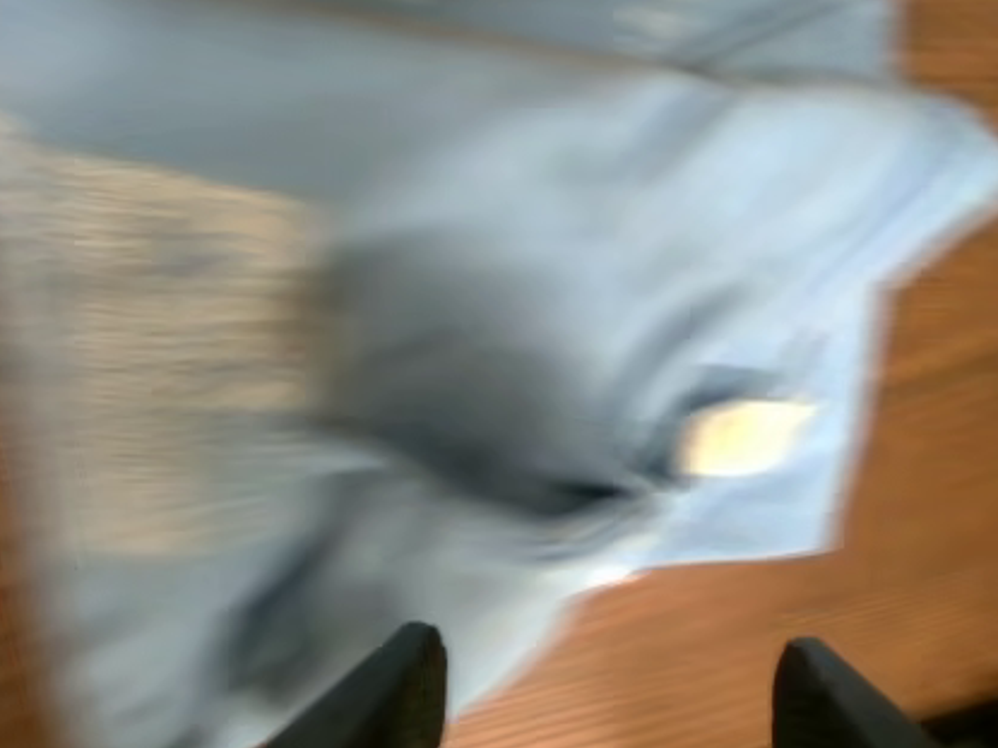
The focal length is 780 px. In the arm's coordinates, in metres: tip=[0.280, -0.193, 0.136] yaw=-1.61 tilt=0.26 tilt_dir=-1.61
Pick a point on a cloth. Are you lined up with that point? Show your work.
Cloth: at (402, 256)
Going straight down, the gripper lands at: (483, 288)
Offset right in the image ~ -0.021 m
Offset up in the image ~ 0.010 m
Image right, in the arm's axes = (cos(yaw), sin(yaw)) = (cos(-1.61), sin(-1.61)) = (-0.039, -0.999)
Image up, in the arm's axes = (-sin(yaw), cos(yaw)) = (0.999, -0.039)
Move = offset right * image right + offset up * image up = -0.021 * (-0.039, -0.999) + 0.010 * (0.999, -0.039) = (0.011, 0.021) m
Target = tip + move = (0.280, -0.193) + (0.011, 0.021) = (0.291, -0.172) m
Length of the move = sqrt(0.011**2 + 0.021**2) = 0.024 m
Lined up (within 0.02 m)? 0.024 >= 0.02, so no
